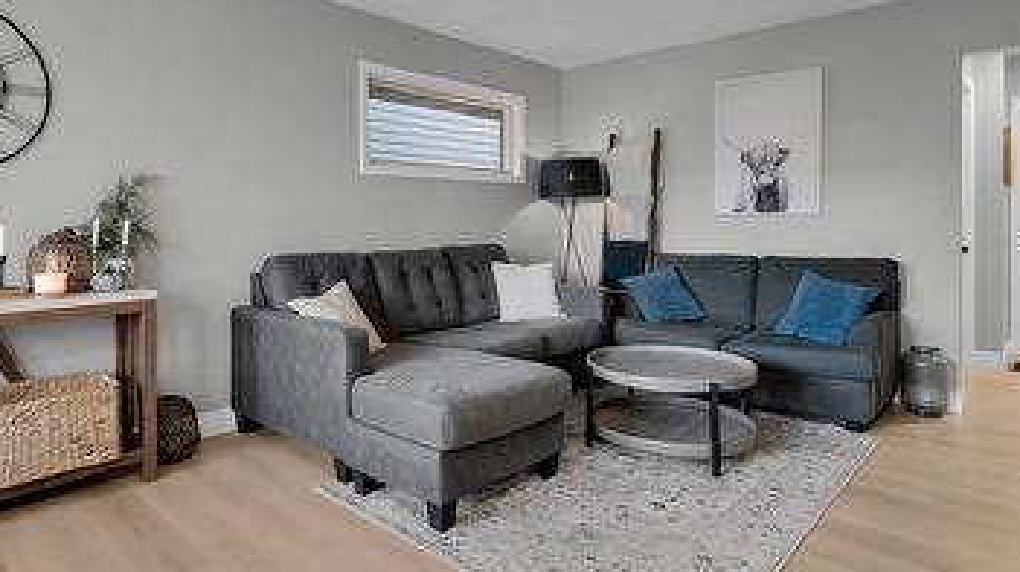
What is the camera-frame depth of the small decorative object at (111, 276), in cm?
274.0
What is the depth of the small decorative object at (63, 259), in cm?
265.0
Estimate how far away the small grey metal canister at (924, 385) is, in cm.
341.4
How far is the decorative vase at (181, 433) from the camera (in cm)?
287.3
